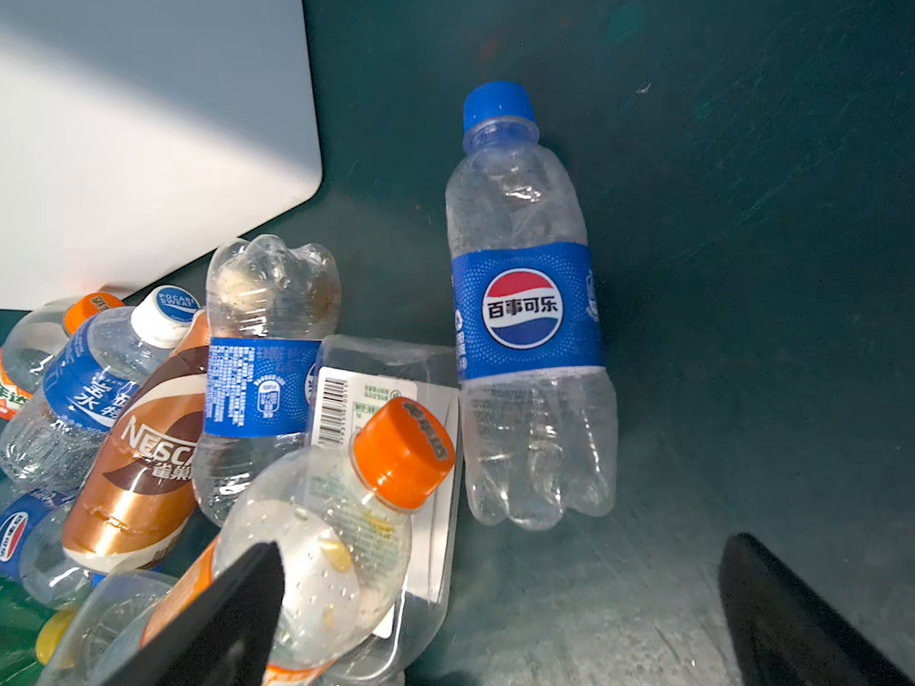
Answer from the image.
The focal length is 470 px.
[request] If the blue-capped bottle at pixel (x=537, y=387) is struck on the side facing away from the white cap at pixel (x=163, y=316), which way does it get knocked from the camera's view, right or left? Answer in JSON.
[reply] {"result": "left"}
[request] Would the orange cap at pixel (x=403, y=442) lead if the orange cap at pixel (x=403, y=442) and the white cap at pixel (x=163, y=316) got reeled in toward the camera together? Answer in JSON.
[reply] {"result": "yes"}
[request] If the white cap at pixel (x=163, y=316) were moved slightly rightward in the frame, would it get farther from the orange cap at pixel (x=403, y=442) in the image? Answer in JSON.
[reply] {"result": "no"}
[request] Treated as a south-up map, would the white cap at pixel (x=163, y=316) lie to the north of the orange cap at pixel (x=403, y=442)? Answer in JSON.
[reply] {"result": "no"}
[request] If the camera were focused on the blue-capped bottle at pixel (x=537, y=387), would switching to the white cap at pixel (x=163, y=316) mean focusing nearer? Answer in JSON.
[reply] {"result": "no"}
